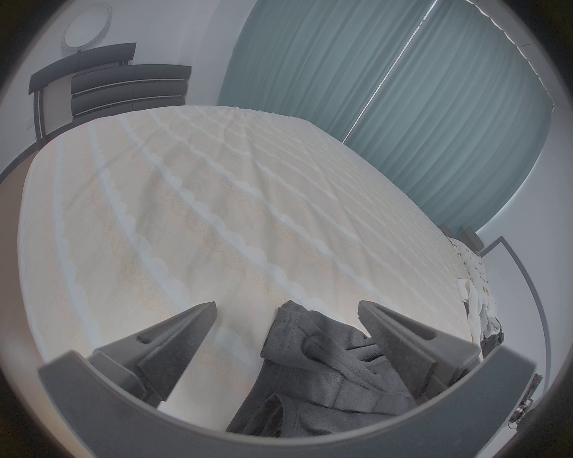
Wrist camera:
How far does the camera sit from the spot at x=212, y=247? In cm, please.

14.4 cm

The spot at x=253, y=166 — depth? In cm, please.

26.3 cm

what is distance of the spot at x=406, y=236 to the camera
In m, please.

0.402 m

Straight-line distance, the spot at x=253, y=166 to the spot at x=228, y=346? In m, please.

0.262 m

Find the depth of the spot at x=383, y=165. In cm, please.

120.5 cm

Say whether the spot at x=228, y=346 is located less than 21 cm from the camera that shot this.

yes

